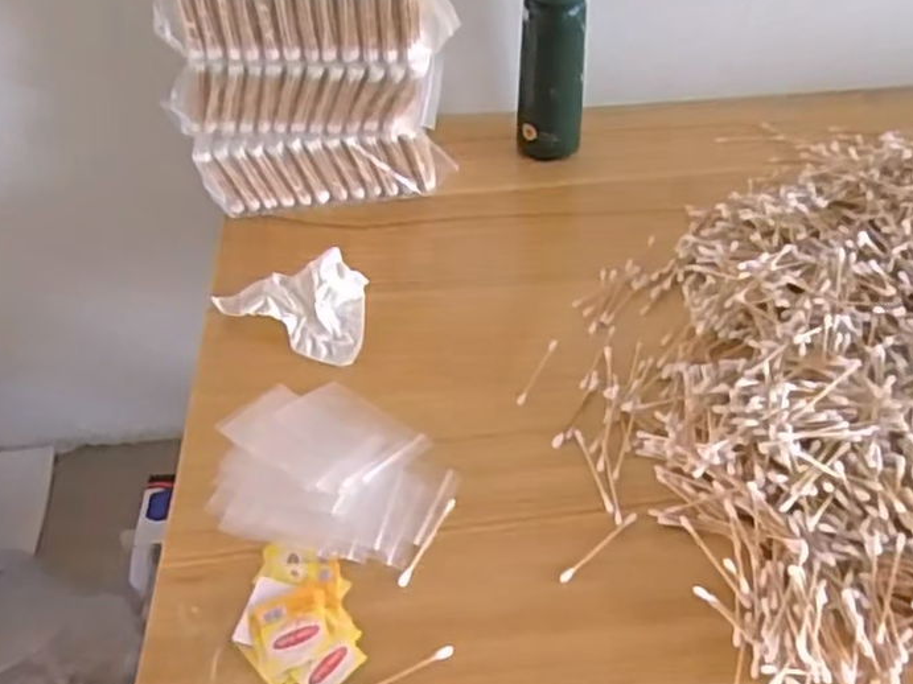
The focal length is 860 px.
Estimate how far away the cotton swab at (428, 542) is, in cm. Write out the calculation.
Edges: (453, 498), (399, 586)
Physical span ≈ 7.5 cm
Span in pixels = √((453 − 399)² + (586 − 498)²) = 103 px
Depth = focal length × physical span / span in pixels = 860 × 7.5 / 103 = 62.6 cm
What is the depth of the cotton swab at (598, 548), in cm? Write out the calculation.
Edges: (560, 582), (635, 513)
Physical span ≈ 7.4 cm
Span in pixels = √((635 − 560)² + (582 − 513)²) = 102 px
Depth = focal length × physical span / span in pixels = 860 × 7.4 / 102 = 62.4 cm
